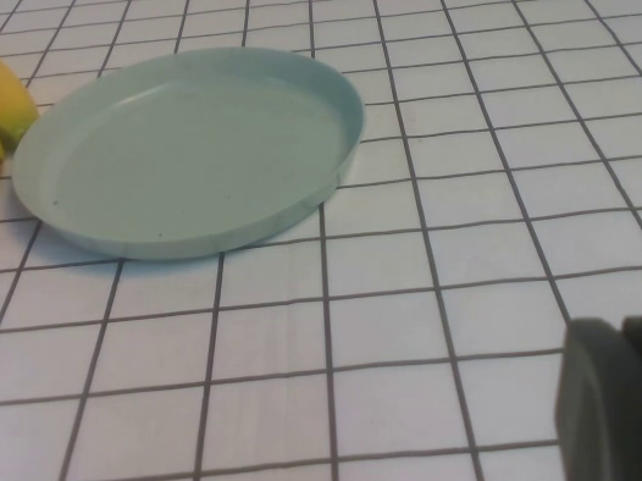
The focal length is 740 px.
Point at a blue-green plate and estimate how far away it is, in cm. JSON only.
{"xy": [192, 154], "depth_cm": 43.9}
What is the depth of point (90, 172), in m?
0.43
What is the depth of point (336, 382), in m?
0.30
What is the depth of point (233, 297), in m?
0.35
